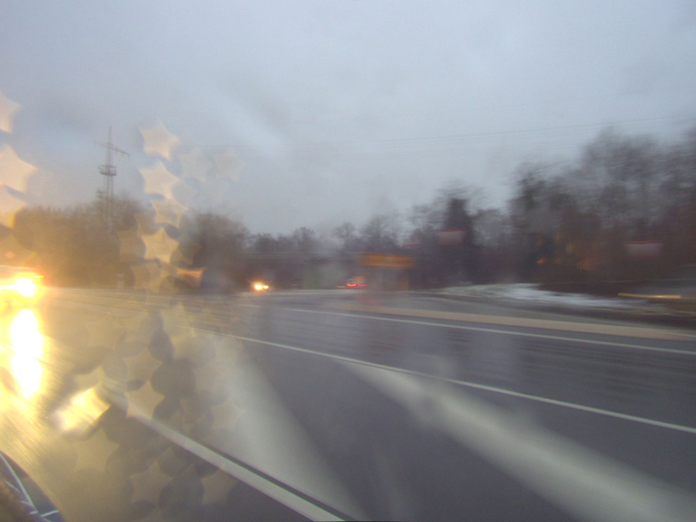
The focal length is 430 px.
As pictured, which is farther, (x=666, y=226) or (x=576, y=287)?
(x=576, y=287)

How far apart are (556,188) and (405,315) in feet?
62.6

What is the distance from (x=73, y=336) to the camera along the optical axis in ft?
33.3

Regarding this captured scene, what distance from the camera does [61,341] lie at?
31.4ft

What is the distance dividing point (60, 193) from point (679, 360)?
8.50 m

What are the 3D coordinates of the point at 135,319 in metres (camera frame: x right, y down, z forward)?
(-6.54, 1.76, 13.53)

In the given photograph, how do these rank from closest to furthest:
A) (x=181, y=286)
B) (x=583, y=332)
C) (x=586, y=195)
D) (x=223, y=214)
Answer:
(x=583, y=332) → (x=586, y=195) → (x=181, y=286) → (x=223, y=214)

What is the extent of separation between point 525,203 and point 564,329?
33.0 meters

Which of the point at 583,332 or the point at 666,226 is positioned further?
the point at 666,226

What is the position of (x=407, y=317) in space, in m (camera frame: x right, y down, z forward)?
(1.69, 1.56, 12.24)

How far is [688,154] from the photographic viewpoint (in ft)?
60.5

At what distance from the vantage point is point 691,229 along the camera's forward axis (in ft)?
62.0

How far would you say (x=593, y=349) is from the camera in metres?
7.84

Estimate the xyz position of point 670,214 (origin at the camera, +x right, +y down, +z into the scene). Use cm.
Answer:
(1225, -172, 1618)

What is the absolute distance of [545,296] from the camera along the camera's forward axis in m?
27.9

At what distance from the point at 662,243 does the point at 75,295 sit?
104 feet

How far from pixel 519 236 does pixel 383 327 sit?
1295 inches

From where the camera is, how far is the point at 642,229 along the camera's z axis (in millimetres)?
16788

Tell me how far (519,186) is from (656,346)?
3304 centimetres

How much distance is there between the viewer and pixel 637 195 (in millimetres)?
16788

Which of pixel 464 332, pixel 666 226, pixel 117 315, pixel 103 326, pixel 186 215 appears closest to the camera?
pixel 464 332

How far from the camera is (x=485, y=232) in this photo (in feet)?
51.1

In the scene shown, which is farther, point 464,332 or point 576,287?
point 576,287
